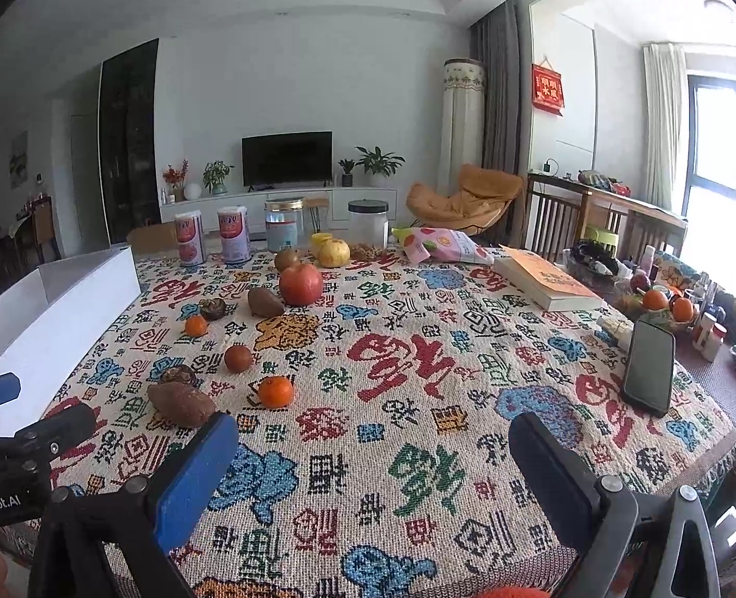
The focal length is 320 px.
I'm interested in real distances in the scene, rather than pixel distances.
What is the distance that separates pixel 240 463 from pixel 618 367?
1.517ft

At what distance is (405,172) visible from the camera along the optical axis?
294.8 cm

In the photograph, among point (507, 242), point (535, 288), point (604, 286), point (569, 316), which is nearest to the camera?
point (569, 316)

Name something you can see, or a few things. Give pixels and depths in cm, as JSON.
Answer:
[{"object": "sweet potato", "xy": [182, 404], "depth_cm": 23.8}, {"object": "mandarin", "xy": [276, 391], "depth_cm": 28.1}]

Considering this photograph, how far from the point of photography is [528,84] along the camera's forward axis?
76.14 inches

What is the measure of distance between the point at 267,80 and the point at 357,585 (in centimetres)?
341.3

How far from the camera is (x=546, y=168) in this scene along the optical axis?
7.025 feet

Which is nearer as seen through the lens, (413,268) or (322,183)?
(413,268)

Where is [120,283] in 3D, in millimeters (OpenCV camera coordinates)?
(-439, -37, 447)

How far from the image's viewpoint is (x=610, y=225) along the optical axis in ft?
7.468

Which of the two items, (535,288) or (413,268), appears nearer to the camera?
(535,288)

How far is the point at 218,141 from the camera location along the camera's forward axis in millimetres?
2656

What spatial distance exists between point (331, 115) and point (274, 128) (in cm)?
55.1

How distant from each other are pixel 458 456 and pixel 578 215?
2.035 m

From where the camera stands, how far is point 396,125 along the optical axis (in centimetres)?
276.7

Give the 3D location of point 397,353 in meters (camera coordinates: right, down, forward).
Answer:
(0.034, 0.063, 0.374)

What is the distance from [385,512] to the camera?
7.54 inches

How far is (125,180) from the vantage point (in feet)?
8.279
